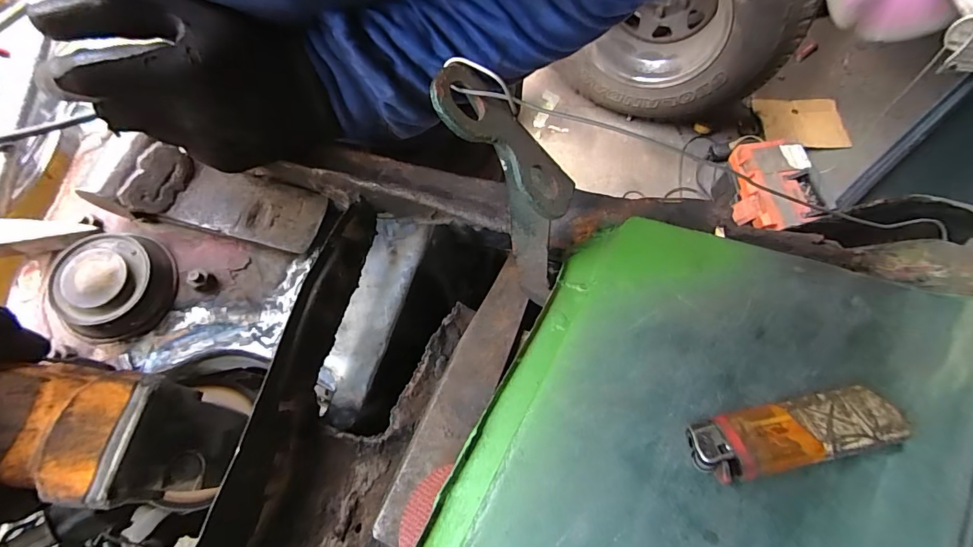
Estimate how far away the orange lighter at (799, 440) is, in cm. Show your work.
Endpoints: (692, 458), (900, 410)
Actual size ≈ 8.5 cm
Size in pixels = √((900 − 692)² + (458 − 410)²) = 213 px
Focal length ≈ 440 px
Depth = focal length × actual size ÷ size in pixels = 440 × 8.5 ÷ 213 = 17.6 cm
